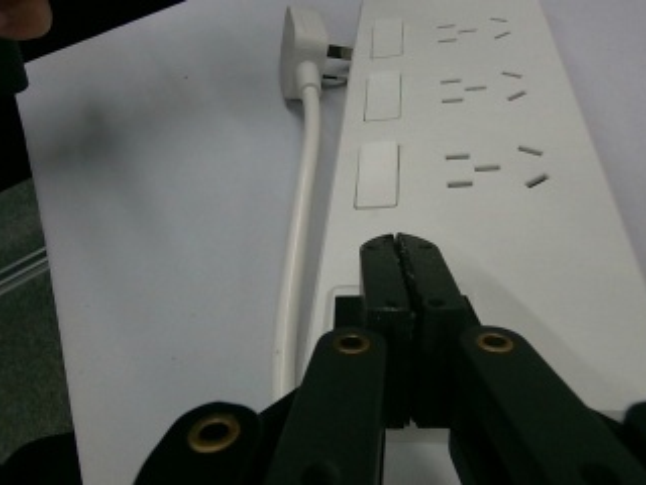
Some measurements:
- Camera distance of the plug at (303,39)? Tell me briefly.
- The plug at (303,39) is at a depth of 199 mm.
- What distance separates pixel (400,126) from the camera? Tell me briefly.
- Pixel (400,126) is at a depth of 160 mm.
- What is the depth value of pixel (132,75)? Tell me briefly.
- Pixel (132,75) lies at roughly 286 mm from the camera.
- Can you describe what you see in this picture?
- My black gripper is in front of a white power strip with sockets and switches, with a white plug and cord beside it on a pale surface.
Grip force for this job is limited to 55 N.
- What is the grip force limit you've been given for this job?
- My grip force limit for this job is 55 N.
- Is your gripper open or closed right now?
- My gripper is closed, with its two jaws together.
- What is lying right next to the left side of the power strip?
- A white plug and its cord
